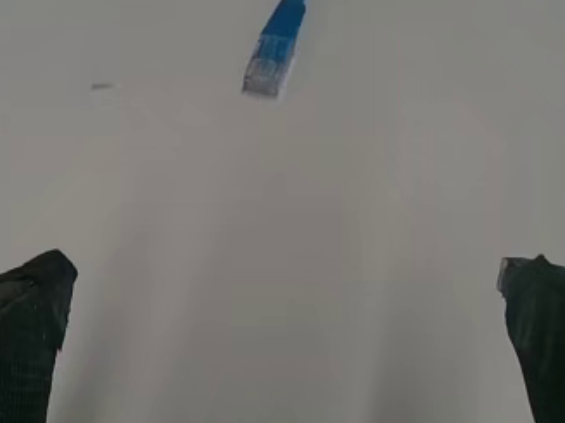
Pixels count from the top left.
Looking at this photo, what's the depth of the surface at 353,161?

about 20.5 cm

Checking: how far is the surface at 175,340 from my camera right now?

about 17.1 cm

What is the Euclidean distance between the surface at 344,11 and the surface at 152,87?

about 7.2 cm

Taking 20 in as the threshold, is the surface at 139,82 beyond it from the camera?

no

